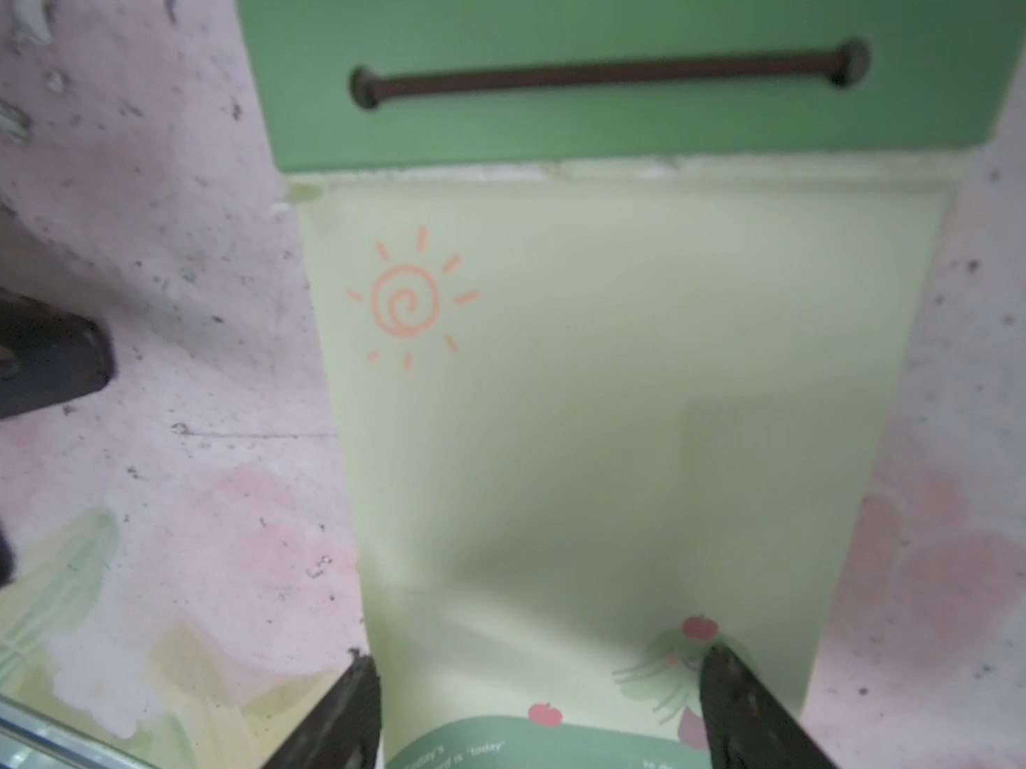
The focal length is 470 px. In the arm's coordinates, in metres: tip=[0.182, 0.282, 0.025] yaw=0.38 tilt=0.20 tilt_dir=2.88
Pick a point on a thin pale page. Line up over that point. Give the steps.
Thin pale page: at (610, 351)
Going straight down, the gripper lands at: (544, 656)
Offset right in the image ≈ 0.010 m
Offset up in the image ≈ 0.064 m
Image right, in the arm's axes = (cos(yaw), sin(yaw)) = (cos(0.38), sin(0.38)) = (0.929, 0.371)
Image up, in the arm's axes = (-sin(yaw), cos(yaw)) = (-0.371, 0.929)
Move = offset right * image right + offset up * image up = 0.010 * (0.929, 0.371) + 0.064 * (-0.371, 0.929) = (-0.014, 0.063) m
Target = tip + move = (0.182, 0.282) + (-0.014, 0.063) = (0.168, 0.345) m
Length of the move = sqrt((-0.014)^2 + 0.063^2) = 0.065 m
Already lined up (within 0.02 m)? 0.065 >= 0.02, so no
